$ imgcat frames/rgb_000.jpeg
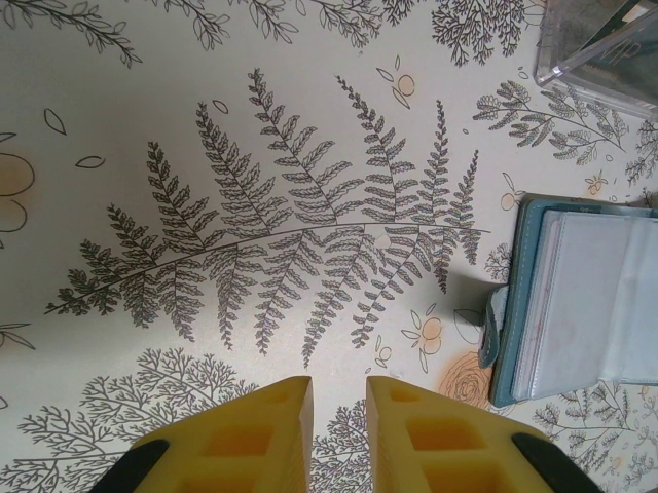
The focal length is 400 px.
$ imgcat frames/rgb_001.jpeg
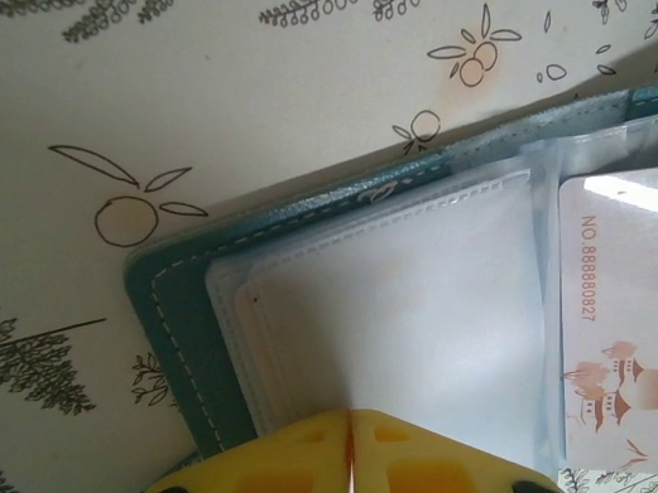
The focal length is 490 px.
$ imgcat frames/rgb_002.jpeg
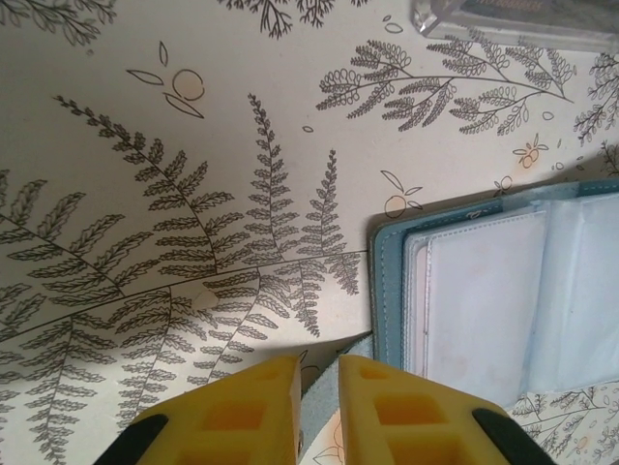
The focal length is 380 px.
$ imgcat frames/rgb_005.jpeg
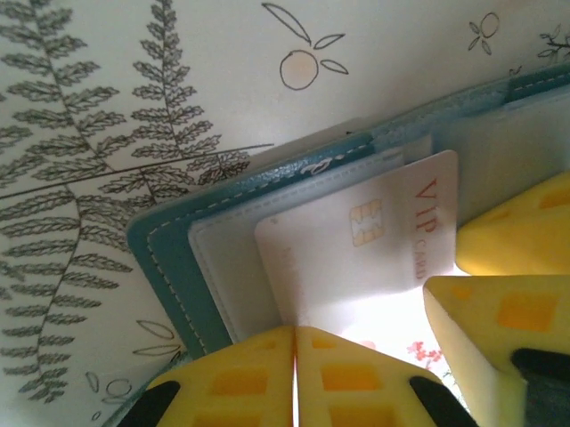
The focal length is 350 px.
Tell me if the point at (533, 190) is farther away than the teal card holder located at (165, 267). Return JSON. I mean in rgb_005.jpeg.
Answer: {"answer": true}
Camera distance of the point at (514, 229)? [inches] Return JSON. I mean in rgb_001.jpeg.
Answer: {"answer_in": 3.9}
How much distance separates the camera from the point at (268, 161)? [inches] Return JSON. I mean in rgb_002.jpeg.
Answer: {"answer_in": 4.2}
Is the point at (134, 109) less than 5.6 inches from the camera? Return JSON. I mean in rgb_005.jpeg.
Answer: {"answer": true}
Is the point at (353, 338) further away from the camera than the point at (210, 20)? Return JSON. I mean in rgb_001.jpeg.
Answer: {"answer": true}
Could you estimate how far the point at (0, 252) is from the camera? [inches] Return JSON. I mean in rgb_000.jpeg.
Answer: {"answer_in": 4.0}
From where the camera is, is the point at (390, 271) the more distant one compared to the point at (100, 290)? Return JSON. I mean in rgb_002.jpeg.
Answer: {"answer": true}
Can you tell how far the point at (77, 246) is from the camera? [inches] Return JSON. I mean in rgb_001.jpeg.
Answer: {"answer_in": 2.8}
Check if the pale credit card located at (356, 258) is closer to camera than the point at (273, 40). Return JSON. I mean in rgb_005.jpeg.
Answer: {"answer": false}
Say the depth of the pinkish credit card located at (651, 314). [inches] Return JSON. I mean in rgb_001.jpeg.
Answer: {"answer_in": 4.1}
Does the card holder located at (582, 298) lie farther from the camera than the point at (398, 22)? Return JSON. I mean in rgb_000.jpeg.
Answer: {"answer": true}
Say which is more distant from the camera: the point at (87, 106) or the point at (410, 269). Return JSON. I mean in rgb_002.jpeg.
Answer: {"answer": "point at (410, 269)"}
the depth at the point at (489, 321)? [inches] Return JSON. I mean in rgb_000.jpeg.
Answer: {"answer_in": 6.6}
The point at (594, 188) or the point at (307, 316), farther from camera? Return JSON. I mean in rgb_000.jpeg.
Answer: {"answer": "point at (594, 188)"}
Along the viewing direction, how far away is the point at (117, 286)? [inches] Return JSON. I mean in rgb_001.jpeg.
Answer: {"answer_in": 3.0}
